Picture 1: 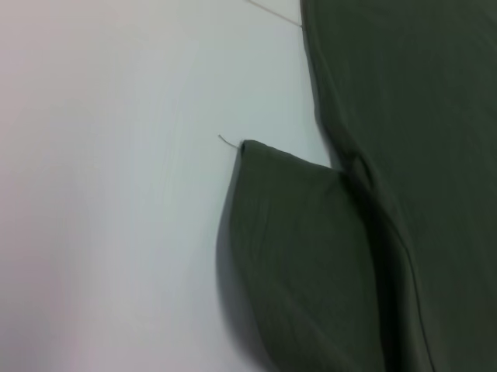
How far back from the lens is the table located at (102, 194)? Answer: 7.7 inches
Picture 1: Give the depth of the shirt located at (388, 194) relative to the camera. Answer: 11.0 inches
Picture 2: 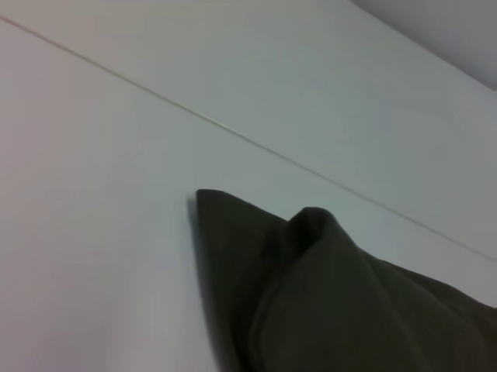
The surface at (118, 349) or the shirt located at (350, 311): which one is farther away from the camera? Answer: the shirt located at (350, 311)
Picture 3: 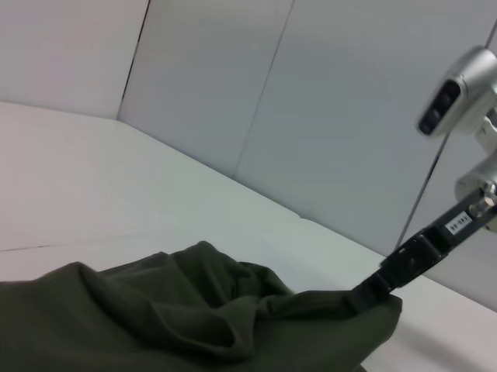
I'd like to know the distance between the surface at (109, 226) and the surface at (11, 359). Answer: 10.7 inches
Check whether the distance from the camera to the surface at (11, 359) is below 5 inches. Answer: no
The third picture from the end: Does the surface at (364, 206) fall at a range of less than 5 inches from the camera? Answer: no
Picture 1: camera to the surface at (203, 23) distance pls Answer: 11.0 inches
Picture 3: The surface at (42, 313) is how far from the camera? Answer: 13.7 inches
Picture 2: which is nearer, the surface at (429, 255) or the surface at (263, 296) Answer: the surface at (263, 296)
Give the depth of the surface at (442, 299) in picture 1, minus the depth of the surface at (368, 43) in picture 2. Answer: -17.0 inches
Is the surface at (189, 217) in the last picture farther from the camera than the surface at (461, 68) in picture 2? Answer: no
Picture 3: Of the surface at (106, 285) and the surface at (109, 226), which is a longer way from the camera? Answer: the surface at (109, 226)
